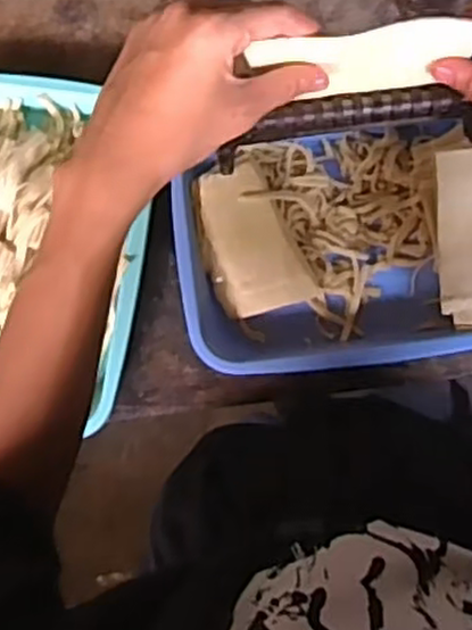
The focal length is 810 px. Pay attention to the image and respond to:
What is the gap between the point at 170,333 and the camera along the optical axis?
2.397 feet

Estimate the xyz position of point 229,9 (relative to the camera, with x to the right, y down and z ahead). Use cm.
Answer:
(-0.4, -15.2, 39.0)

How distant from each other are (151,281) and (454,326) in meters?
0.269

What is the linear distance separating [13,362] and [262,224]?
317mm

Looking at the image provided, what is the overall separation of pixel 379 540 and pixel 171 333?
12.55 inches

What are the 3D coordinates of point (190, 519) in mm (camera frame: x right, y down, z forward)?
(-33, 146, 599)

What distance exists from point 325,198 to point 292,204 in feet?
0.099

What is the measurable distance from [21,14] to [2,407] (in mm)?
472

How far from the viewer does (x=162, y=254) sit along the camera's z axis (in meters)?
0.725

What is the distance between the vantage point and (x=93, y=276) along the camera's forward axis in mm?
424

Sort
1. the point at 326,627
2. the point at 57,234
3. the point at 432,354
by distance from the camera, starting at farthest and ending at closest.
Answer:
the point at 432,354 → the point at 57,234 → the point at 326,627

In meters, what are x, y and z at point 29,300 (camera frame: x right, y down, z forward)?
(-0.111, -0.008, 0.436)

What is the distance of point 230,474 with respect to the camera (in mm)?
616

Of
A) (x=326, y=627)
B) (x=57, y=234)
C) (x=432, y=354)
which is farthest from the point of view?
(x=432, y=354)

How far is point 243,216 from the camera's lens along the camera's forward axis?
701mm

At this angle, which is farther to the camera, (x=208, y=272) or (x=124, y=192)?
(x=208, y=272)

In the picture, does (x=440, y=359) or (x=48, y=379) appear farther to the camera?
(x=440, y=359)

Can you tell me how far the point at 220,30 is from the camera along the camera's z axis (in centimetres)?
38.6

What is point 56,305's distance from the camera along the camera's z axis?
0.426m

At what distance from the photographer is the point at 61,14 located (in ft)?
2.494

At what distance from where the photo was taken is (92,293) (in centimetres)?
42.9

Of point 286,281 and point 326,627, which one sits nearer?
point 326,627

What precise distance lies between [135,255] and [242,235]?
0.094 m
